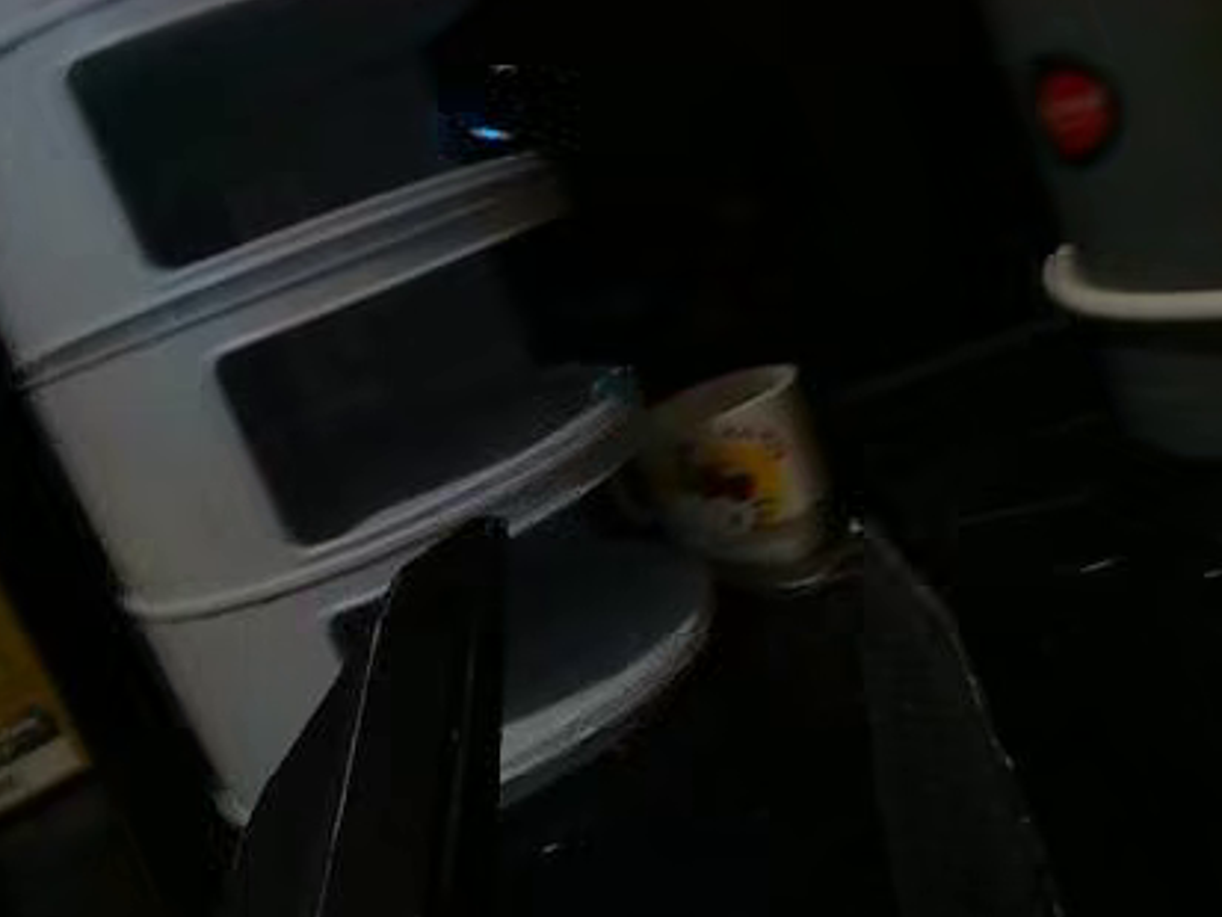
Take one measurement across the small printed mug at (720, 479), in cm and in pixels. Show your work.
True size ≈ 8.0 cm
Endpoints: (652, 500), (817, 452)
Size in pixels = √((817 - 652)² + (500 - 452)²) = 172 px
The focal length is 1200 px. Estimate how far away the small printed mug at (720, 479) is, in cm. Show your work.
Depth = focal length × true size / size in pixels = 1200 × 8.0 / 172 = 55.8 cm
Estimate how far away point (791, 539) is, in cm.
55.4
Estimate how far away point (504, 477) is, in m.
0.440
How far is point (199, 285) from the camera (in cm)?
40.4
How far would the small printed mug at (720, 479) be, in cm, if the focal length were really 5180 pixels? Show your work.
Depth = focal length × true size / size in pixels = 5180 × 8.0 / 172 = 240.9 cm
